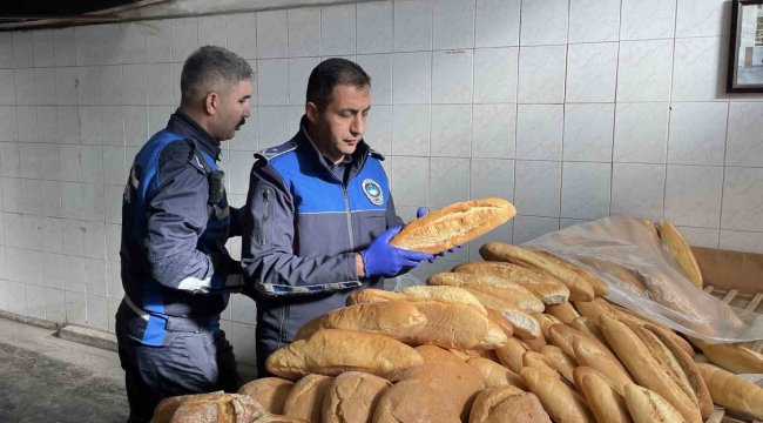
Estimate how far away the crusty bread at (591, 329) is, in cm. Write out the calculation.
Opposite edges: (572, 321), (607, 342)
Actual size ≈ 9.7 cm
Size in pixels = √((607 − 572)² + (342 − 321)²) = 41 px
Focal length ≈ 630 px
Distance from the camera = focal length × actual size ÷ size in pixels = 630 × 9.7 ÷ 41 = 149.0 cm
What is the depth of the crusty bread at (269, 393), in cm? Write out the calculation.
Opposite edges: (238, 390), (283, 408)
Actual size ≈ 8.5 cm
Size in pixels = √((283 − 238)² + (408 − 390)²) = 48 px
Distance from the camera = focal length × actual size ÷ size in pixels = 630 × 8.5 ÷ 48 = 111.6 cm
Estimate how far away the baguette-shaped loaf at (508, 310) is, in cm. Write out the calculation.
Opposite edges: (464, 288), (542, 333)
Actual size ≈ 20.0 cm
Size in pixels = √((542 − 464)² + (333 − 288)²) = 90 px
Distance from the camera = focal length × actual size ÷ size in pixels = 630 × 20.0 ÷ 90 = 140.0 cm
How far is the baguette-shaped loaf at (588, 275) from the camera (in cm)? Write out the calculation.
Opposite edges: (539, 250), (604, 296)
Actual size ≈ 22.7 cm
Size in pixels = √((604 − 539)² + (296 − 250)²) = 80 px
Distance from the camera = focal length × actual size ÷ size in pixels = 630 × 22.7 ÷ 80 = 178.8 cm
